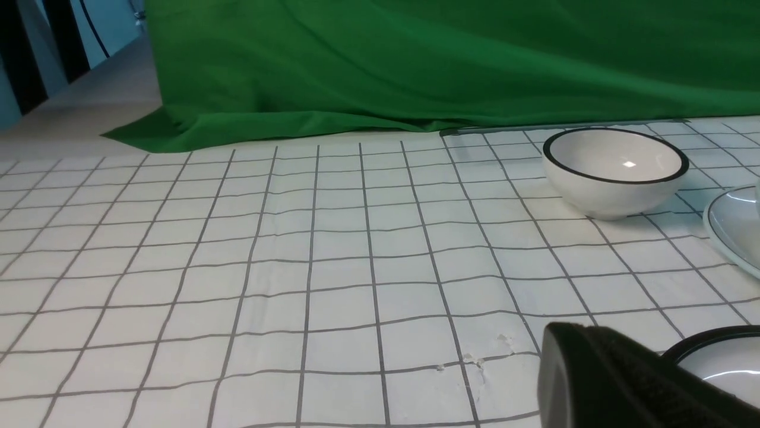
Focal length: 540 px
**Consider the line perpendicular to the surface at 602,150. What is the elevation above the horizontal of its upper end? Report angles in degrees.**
40°

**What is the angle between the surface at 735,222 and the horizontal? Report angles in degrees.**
14°

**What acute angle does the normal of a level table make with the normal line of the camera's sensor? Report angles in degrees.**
59°

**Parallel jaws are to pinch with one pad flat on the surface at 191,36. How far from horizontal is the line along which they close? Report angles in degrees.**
1°

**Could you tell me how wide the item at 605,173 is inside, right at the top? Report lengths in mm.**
104 mm

